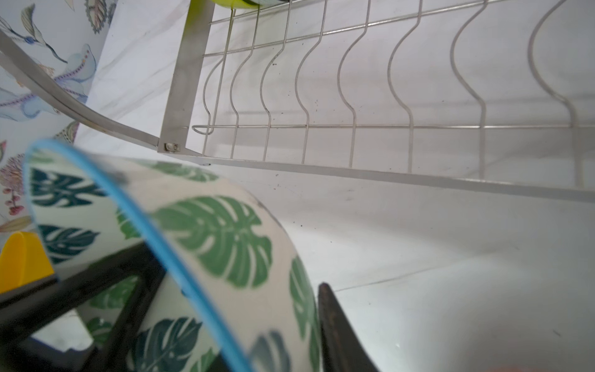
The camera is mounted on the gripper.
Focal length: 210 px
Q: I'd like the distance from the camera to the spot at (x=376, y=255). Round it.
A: 18 centimeters
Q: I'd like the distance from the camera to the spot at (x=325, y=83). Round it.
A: 21 centimeters
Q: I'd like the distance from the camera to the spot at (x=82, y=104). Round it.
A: 15 centimeters
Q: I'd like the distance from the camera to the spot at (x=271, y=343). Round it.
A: 5 centimeters
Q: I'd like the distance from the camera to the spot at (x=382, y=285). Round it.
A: 18 centimeters
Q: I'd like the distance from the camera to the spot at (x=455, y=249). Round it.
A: 16 centimeters
